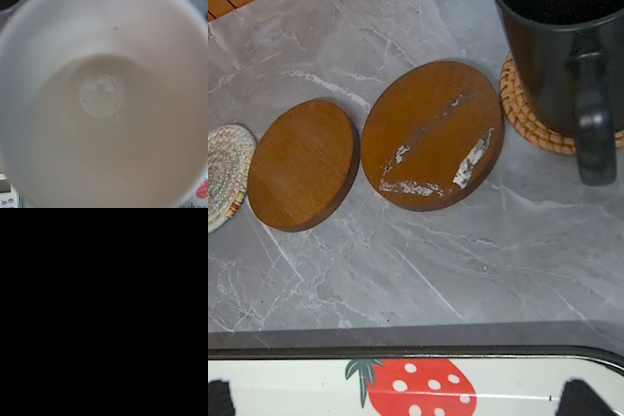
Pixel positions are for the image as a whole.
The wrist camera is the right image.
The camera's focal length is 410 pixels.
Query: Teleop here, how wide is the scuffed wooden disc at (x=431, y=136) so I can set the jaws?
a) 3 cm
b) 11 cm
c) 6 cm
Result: b) 11 cm
